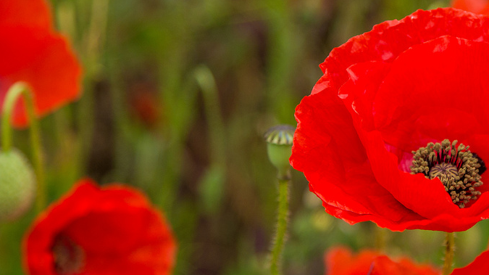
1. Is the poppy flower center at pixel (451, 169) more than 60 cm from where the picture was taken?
No
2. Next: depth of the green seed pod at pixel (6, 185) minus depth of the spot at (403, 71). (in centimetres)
My estimate is 6 cm.
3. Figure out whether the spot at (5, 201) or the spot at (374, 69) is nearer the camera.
It's the spot at (374, 69).
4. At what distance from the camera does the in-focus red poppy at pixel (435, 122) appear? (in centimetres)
Around 35 cm.
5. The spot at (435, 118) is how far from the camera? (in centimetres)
Depth: 35 cm.
